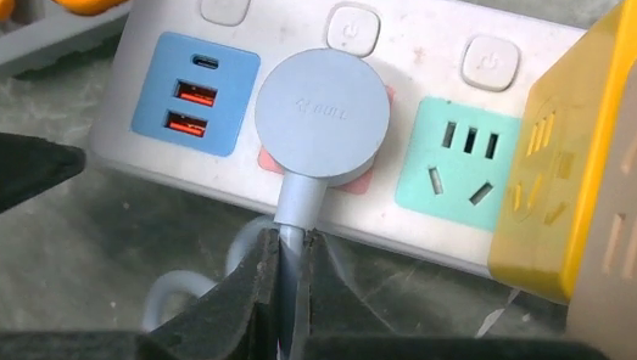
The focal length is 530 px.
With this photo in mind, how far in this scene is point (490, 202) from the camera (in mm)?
148

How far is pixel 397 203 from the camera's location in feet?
0.49

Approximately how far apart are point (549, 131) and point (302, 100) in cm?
6.0

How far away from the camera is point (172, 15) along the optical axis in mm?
164

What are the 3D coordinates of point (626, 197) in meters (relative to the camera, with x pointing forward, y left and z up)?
(0.078, -0.045, -0.003)

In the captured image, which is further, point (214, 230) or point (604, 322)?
point (214, 230)

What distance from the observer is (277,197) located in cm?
15.5

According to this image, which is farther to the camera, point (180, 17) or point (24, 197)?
point (24, 197)

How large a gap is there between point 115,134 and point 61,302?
0.397 ft

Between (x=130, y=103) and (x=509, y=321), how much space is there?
15.4 centimetres

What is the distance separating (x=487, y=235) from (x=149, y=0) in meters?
0.12

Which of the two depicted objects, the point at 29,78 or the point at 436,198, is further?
the point at 29,78

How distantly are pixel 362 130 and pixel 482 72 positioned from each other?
42 mm

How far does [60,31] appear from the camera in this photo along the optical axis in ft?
0.77

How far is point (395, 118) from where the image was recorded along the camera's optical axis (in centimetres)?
15.3

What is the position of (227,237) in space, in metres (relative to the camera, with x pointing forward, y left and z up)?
(0.227, 0.039, -0.025)

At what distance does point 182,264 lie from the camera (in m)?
0.23

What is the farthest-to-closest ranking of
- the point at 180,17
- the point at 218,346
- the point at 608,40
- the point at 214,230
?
the point at 214,230 > the point at 180,17 > the point at 608,40 > the point at 218,346

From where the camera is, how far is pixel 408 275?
0.21 meters

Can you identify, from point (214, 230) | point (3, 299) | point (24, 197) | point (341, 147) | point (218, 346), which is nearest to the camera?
point (218, 346)

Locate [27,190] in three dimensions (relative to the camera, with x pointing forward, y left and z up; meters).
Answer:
(0.191, 0.106, -0.004)

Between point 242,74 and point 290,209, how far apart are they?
4.8cm

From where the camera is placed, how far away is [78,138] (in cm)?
25.1
